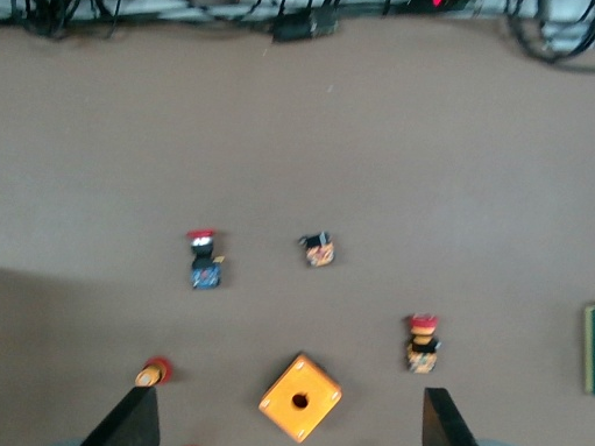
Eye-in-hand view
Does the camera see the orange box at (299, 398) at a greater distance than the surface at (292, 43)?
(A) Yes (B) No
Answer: B
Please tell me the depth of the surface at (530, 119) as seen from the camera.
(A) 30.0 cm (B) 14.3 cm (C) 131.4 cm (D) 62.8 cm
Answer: D
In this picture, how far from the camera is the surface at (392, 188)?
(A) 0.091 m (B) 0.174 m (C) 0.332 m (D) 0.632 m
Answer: D
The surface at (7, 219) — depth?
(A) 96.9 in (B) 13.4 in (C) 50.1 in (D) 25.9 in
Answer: D
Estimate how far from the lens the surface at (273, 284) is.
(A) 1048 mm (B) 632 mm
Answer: B
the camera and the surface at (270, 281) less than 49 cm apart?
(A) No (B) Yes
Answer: A
